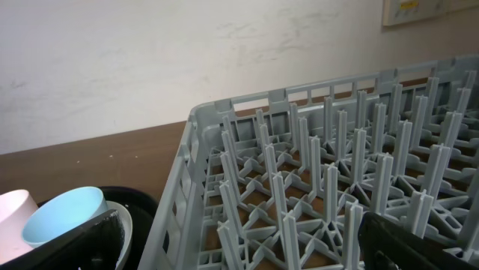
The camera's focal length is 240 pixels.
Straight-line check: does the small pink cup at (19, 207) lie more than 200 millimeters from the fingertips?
yes
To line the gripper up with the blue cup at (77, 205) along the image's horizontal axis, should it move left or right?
left
